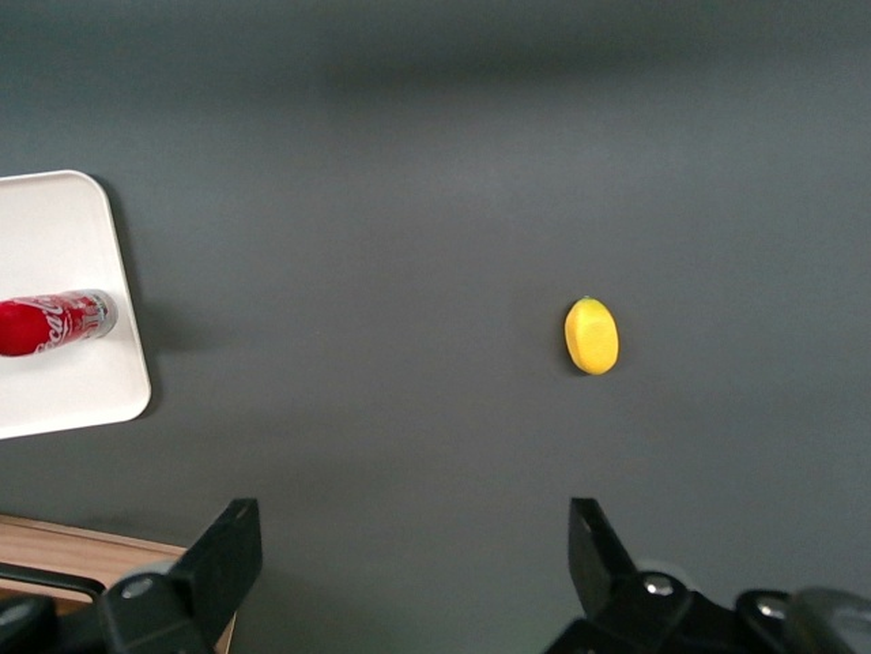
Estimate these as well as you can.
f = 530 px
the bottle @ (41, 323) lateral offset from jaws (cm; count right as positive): -31.8
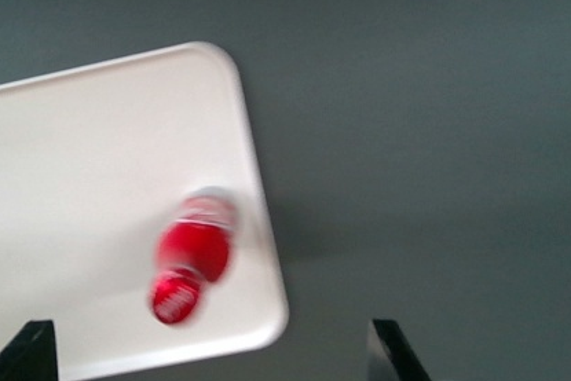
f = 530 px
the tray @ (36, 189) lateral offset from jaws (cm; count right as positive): -16.2
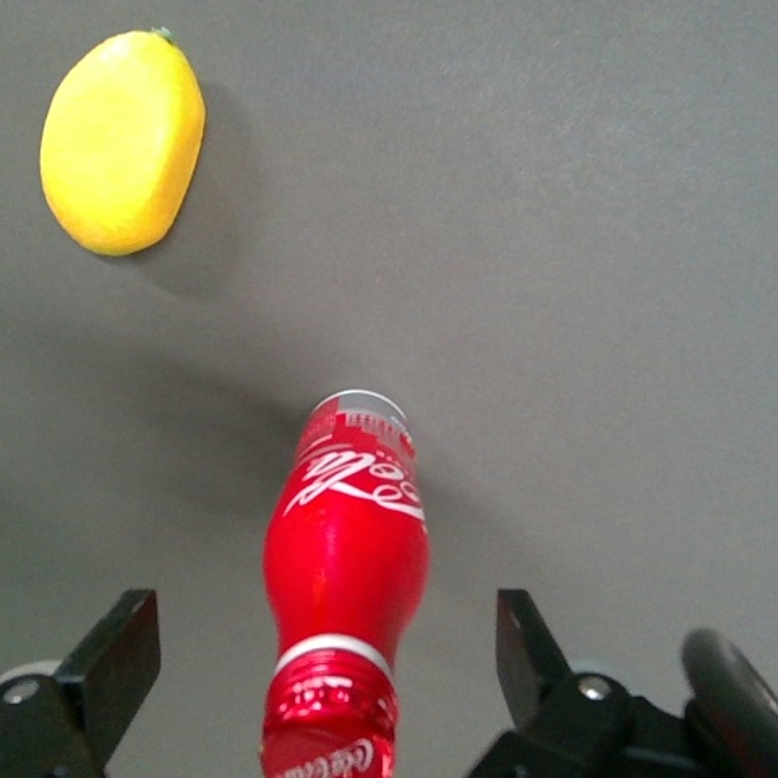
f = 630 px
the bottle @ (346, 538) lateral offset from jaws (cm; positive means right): 0.7
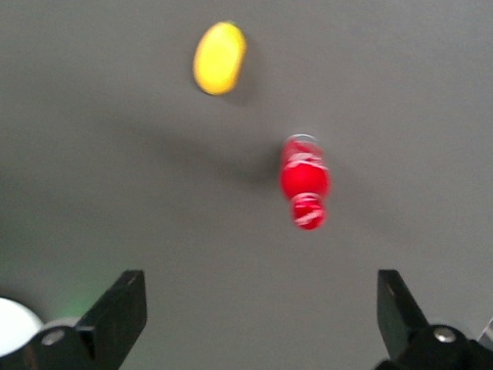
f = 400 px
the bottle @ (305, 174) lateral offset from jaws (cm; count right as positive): 3.1
